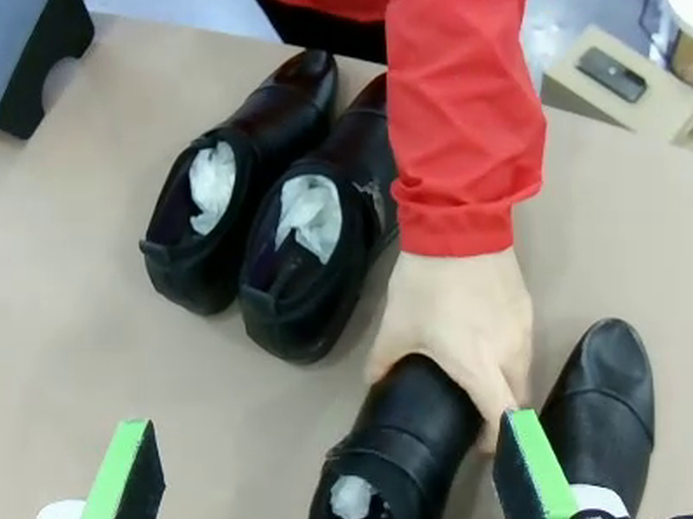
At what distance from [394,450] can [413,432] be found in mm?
16

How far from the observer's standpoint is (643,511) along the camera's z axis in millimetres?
394

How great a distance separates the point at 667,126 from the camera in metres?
1.27

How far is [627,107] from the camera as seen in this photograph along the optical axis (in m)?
1.31

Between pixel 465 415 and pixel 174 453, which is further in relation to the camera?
pixel 174 453

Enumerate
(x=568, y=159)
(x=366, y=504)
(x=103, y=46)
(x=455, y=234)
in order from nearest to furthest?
1. (x=366, y=504)
2. (x=455, y=234)
3. (x=568, y=159)
4. (x=103, y=46)

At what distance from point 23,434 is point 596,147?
56.7cm

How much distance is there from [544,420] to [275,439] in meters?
0.20

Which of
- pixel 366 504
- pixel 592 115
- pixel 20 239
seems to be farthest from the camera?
pixel 592 115

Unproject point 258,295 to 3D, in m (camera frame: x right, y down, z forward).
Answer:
(-0.057, 0.023, 0.406)

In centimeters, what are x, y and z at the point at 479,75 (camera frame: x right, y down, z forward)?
(7.7, -10.5, 34.7)

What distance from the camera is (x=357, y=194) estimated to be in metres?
0.44

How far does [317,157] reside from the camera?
46.9 centimetres

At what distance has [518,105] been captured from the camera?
35.5 centimetres

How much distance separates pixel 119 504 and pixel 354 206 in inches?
13.56

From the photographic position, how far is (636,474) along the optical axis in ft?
1.20

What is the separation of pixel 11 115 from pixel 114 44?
15.2cm

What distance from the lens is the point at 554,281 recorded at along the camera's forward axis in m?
0.48

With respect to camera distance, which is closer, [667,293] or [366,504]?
[366,504]

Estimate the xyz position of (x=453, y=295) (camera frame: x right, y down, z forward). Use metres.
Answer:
(0.061, 0.021, 0.359)

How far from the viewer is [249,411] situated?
1.561 feet

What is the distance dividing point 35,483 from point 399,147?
409mm

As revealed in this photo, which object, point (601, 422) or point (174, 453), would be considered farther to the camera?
point (174, 453)
